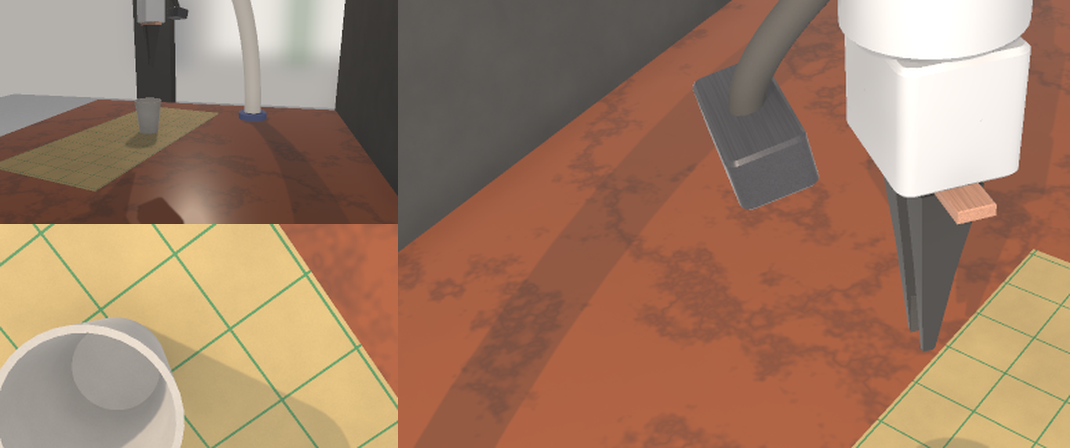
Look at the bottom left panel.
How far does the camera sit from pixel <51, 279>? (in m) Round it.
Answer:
Approximately 0.30 m
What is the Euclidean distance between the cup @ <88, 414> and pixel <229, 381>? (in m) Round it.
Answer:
Approximately 0.07 m
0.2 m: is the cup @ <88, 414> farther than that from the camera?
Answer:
Yes
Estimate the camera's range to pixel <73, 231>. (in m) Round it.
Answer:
Approximately 0.30 m
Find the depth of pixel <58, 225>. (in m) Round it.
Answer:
Approximately 0.30 m
